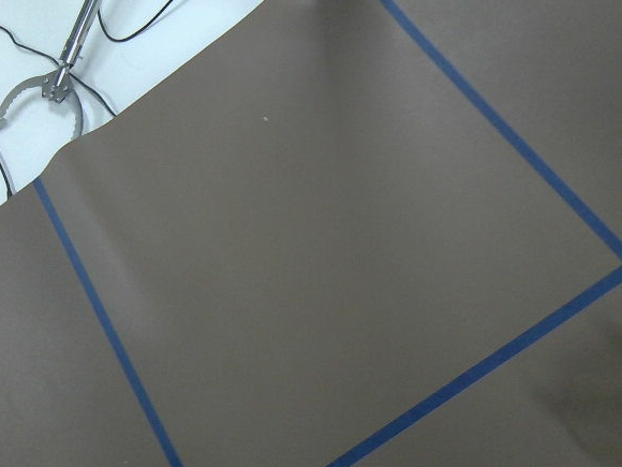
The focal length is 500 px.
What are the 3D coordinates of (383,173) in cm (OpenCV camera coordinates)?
(6.4, -5.3, 43.8)

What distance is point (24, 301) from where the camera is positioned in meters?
0.506

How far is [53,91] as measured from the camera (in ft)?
2.173

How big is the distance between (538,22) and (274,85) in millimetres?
246

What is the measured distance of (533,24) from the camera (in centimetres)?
43.2

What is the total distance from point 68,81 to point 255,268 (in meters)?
0.417

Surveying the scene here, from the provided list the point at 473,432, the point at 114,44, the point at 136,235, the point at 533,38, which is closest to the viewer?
the point at 473,432

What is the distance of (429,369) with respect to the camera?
1.290 feet

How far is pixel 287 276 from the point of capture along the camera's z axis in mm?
441

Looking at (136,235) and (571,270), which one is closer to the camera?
(571,270)

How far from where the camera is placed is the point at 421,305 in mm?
405

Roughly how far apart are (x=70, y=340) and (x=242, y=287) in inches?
7.13

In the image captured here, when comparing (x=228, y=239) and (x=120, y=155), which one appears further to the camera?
(x=120, y=155)

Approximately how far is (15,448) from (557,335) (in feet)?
1.613

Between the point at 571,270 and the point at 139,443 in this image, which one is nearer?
the point at 571,270

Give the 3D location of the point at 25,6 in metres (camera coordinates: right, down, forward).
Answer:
(-0.427, -0.339, 0.750)

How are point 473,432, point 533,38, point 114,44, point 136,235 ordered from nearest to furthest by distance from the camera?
point 473,432 < point 533,38 < point 136,235 < point 114,44

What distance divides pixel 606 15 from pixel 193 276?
1.407ft

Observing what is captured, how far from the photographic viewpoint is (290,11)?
19.65 inches

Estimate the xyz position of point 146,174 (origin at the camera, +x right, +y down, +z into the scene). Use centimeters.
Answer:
(-16.4, -5.9, 50.1)

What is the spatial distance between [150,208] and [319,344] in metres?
0.214

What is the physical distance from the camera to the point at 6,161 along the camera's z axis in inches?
27.16

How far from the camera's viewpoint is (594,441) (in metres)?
0.354
